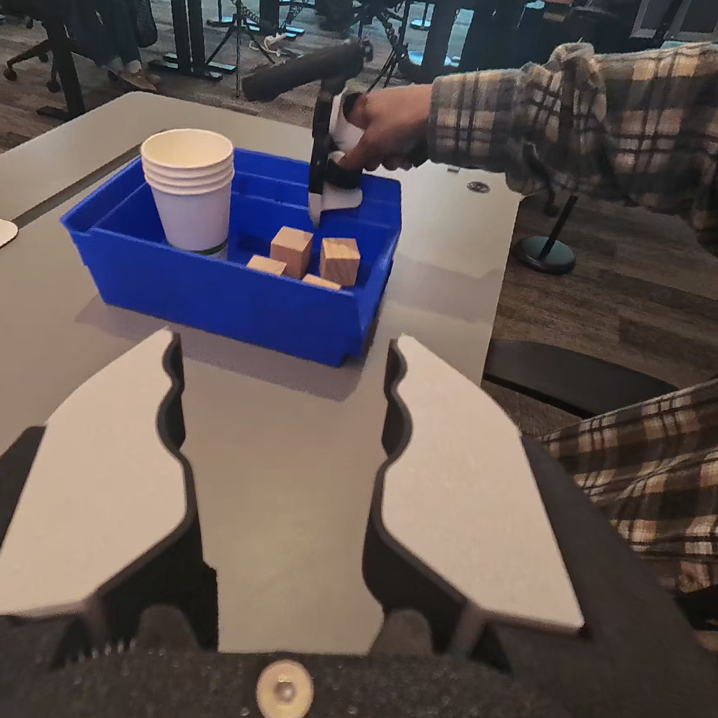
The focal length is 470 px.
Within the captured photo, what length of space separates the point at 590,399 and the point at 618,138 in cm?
25.7

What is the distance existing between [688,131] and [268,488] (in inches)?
17.60

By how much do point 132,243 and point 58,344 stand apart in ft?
0.453

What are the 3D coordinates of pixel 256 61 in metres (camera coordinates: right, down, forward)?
(-0.784, -2.206, 3.442)

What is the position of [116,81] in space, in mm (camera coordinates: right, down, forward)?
(-1586, -1795, 2863)

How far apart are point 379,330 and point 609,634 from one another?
44.7 centimetres

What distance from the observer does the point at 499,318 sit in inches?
69.35

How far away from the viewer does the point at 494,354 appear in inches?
22.65

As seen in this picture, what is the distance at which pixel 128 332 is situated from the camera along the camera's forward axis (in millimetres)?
445

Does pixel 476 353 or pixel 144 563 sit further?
pixel 476 353

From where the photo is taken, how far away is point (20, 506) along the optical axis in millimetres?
65

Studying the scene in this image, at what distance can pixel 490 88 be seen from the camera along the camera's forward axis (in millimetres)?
455

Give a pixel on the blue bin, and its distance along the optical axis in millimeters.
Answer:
[215, 297], 412 millimeters

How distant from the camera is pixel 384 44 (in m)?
3.996

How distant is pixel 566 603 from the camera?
0.066 m

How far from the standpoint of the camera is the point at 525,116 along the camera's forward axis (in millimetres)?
456
